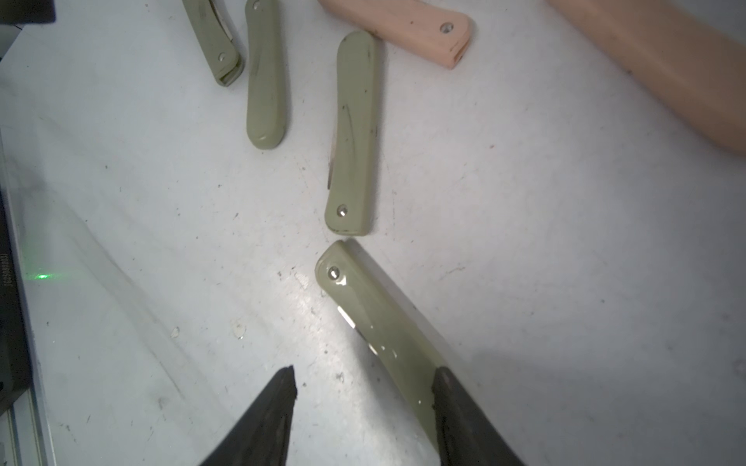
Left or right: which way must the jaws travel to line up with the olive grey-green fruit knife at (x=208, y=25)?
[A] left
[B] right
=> A
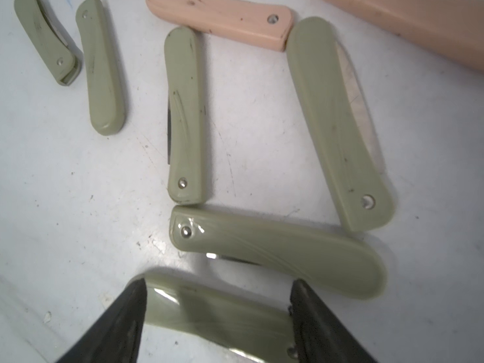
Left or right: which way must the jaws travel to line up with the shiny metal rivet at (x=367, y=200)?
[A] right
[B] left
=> A
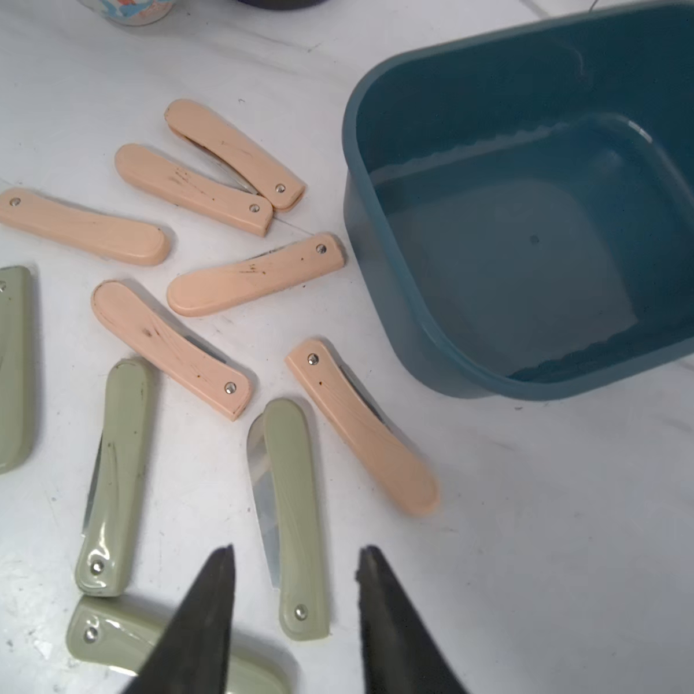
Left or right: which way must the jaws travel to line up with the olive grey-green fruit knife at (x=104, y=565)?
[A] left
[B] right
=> A
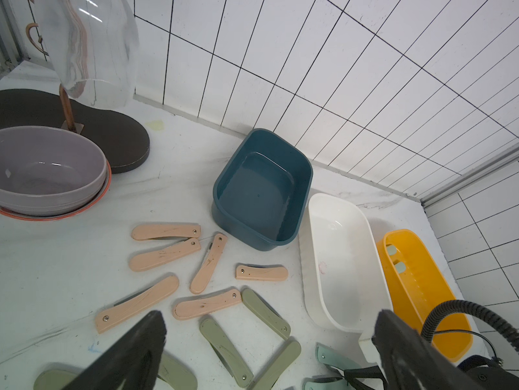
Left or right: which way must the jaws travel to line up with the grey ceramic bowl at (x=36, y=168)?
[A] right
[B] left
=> B
